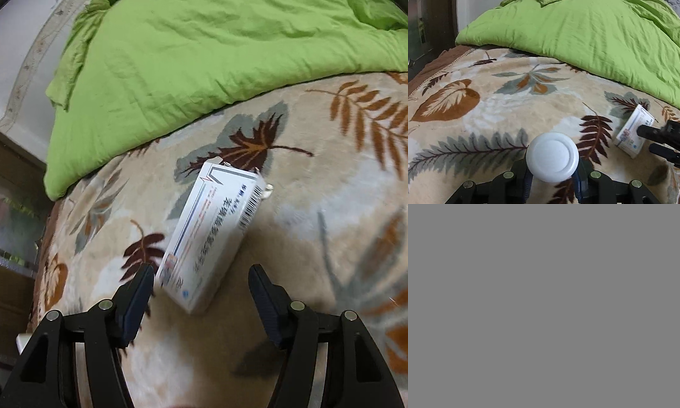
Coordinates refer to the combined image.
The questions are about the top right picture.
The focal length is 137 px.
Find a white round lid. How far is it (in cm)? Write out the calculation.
Location: (552, 157)
Endpoints: (525, 157), (579, 157)
Apparent size = 579 − 525 = 54 px
Actual size ≈ 3.0 cm
Depth = focal length × actual size ÷ apparent size = 137 × 3.0 ÷ 54 = 7.6 cm
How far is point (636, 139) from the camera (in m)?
0.20
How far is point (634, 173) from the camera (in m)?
0.17
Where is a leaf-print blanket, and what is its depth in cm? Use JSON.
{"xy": [486, 103], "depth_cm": 22.8}
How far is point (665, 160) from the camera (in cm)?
19.1
